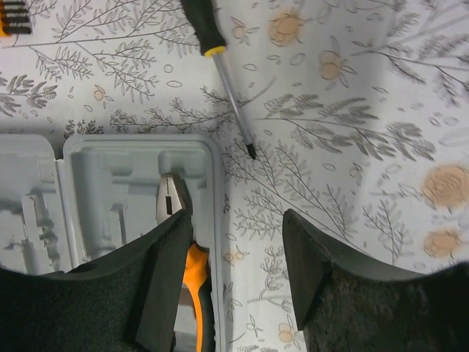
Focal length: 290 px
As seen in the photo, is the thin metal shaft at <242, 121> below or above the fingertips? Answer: above
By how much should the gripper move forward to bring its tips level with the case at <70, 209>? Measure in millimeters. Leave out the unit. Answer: 43
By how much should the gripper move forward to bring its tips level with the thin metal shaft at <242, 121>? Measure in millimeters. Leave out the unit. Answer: 76
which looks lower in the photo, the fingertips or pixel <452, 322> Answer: pixel <452, 322>
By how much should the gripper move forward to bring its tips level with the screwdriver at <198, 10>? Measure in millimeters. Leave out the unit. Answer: 108
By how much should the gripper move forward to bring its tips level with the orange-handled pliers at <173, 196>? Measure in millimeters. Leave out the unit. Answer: 37
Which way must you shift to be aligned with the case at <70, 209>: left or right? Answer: left
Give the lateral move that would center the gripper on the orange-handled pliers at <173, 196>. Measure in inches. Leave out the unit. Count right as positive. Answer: -1.7
